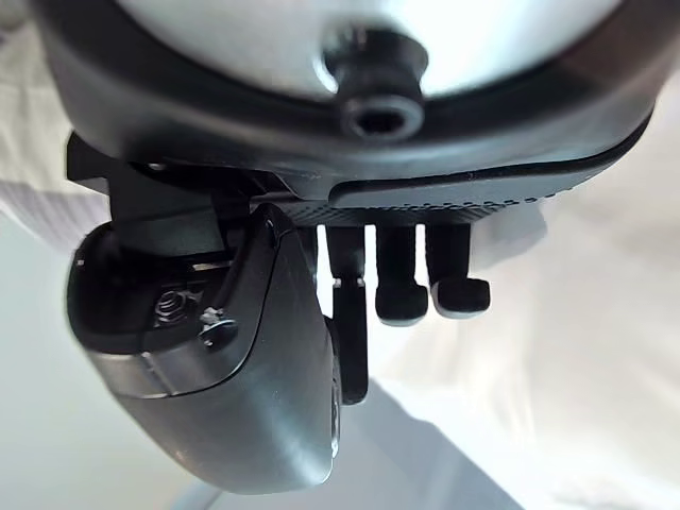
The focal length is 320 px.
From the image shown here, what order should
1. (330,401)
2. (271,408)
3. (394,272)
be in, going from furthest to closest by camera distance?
1. (394,272)
2. (330,401)
3. (271,408)

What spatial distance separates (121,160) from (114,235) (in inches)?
0.56

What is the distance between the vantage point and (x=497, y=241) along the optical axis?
0.588ft

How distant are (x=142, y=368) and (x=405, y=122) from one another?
57mm

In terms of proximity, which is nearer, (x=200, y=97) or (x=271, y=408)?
(x=200, y=97)

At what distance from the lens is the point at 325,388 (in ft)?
0.292

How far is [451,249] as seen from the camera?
13.8 centimetres

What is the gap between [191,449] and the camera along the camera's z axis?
0.213 feet

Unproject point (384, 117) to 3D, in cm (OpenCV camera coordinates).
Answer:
(0.5, -2.1, 4.7)

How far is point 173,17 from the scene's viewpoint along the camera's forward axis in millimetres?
40

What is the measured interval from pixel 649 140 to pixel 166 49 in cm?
16.2

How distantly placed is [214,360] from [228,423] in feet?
0.055

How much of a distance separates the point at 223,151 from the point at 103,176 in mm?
28

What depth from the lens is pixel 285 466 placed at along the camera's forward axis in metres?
0.076

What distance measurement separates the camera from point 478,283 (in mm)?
138

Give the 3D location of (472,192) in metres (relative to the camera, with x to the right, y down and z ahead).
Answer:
(0.030, -0.016, 0.077)

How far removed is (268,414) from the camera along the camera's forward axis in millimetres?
68

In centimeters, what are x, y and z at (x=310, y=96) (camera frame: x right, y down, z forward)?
(-0.6, -2.5, 4.9)

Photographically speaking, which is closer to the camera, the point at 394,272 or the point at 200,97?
the point at 200,97

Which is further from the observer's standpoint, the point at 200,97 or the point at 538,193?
the point at 538,193

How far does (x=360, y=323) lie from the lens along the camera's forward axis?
14.6 centimetres

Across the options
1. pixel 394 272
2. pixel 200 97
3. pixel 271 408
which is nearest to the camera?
pixel 200 97

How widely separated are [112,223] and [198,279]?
0.064 ft
